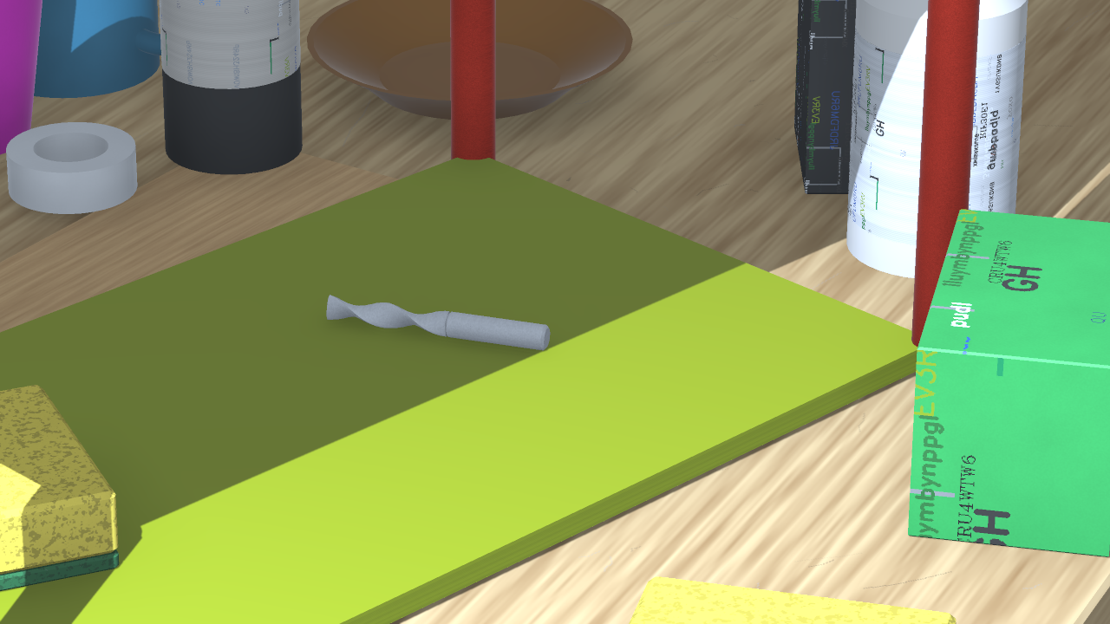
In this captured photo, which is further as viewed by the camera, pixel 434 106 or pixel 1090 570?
pixel 434 106

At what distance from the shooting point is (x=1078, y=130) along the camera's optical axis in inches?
69.55

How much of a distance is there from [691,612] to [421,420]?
20.7 cm

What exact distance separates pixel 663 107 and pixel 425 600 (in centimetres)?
46.6

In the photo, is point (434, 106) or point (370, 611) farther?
point (434, 106)

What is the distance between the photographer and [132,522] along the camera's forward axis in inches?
55.51

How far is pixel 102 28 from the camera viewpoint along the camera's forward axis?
1.785m

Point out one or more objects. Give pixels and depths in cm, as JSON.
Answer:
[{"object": "plate", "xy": [418, 50], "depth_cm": 183.7}]

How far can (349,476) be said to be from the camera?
144.2 centimetres

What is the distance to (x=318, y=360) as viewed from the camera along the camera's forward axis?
1527 millimetres

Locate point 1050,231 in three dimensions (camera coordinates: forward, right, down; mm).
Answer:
(1484, 186, -30)

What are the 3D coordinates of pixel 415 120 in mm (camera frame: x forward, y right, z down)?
(1772, -62, -86)

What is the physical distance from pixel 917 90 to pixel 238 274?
0.283 meters

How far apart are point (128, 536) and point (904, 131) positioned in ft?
1.263

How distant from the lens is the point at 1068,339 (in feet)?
4.597

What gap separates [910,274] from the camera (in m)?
1.625

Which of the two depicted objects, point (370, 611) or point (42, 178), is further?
point (42, 178)

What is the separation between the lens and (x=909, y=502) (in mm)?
1451
